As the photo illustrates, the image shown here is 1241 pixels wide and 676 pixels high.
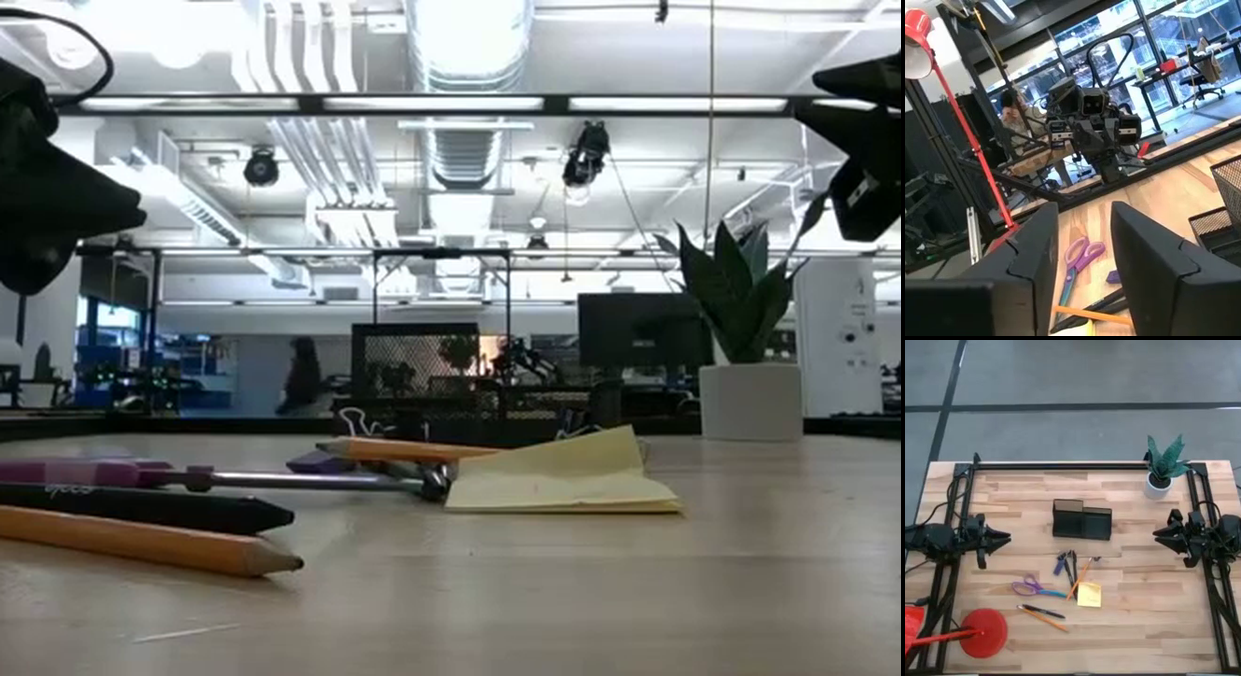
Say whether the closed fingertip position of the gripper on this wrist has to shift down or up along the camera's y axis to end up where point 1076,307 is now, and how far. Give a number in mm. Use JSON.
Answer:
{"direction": "down", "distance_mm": 176}

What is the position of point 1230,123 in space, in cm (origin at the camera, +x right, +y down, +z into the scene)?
(40.3, -11.3, 78.5)

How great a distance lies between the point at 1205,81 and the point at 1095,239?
371.4 centimetres

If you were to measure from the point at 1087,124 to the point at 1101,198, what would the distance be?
0.23m

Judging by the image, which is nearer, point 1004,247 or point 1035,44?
point 1004,247

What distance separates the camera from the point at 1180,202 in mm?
567

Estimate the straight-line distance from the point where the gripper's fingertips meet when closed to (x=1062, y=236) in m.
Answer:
0.55

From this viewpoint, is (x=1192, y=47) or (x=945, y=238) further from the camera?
(x=1192, y=47)

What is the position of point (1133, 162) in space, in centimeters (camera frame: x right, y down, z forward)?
(15.6, -1.6, 78.9)

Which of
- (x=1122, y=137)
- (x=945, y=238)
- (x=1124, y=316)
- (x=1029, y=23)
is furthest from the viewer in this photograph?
(x=1029, y=23)

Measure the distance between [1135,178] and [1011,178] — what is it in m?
0.35

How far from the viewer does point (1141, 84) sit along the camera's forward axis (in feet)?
11.75

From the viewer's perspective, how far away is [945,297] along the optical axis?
3.5cm

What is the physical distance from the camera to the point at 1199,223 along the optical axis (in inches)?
18.87

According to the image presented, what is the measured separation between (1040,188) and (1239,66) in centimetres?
378.1

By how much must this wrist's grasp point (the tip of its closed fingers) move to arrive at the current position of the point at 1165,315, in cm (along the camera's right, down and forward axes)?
(1.4, 1.3, -4.4)

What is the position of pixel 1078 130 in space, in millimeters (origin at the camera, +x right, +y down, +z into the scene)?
(11, -72, 583)

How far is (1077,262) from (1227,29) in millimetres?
3955

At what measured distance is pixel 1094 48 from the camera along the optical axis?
3.47 meters

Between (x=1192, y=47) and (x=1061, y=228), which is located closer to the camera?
(x=1061, y=228)

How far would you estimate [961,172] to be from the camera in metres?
0.74

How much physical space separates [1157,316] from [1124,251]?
0.02m

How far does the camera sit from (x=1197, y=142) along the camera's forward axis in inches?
31.16

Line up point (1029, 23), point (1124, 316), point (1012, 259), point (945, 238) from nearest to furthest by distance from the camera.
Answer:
point (1012, 259)
point (1124, 316)
point (945, 238)
point (1029, 23)

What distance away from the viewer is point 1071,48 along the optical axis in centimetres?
350.7

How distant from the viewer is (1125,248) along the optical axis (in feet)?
0.29

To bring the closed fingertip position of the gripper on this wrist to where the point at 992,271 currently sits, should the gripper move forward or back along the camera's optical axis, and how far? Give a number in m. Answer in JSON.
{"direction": "back", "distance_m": 0.050}
